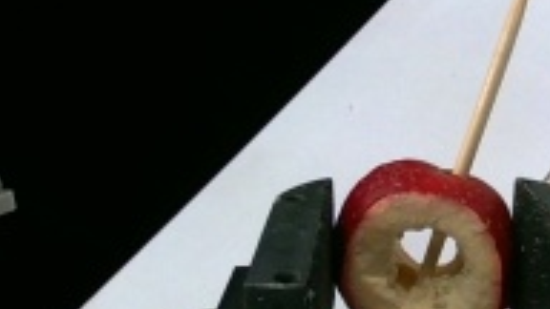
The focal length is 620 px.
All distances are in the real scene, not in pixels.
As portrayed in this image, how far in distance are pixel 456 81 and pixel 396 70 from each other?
0.079 meters

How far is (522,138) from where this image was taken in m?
0.287

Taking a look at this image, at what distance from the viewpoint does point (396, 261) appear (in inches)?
3.18

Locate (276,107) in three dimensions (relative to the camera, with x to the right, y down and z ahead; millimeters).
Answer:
(8, -95, 1297)

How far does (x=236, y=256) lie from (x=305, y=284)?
330 mm

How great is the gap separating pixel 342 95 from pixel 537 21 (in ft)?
0.530

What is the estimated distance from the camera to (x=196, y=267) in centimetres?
42.1

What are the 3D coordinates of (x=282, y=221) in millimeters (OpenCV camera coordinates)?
(1, 9, 86)

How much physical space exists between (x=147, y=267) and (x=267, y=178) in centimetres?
11.2

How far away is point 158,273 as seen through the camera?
0.456m

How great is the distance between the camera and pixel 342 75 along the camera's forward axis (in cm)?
51.1

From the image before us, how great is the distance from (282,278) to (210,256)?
0.355m

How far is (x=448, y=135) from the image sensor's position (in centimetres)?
33.4

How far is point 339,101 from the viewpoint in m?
0.476

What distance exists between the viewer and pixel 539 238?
8.0 cm

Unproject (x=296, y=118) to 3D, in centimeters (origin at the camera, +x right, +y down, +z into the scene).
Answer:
(1.9, -2.8, 50.9)

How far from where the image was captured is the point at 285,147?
47.9 centimetres

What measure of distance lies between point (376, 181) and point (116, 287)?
43.5 cm
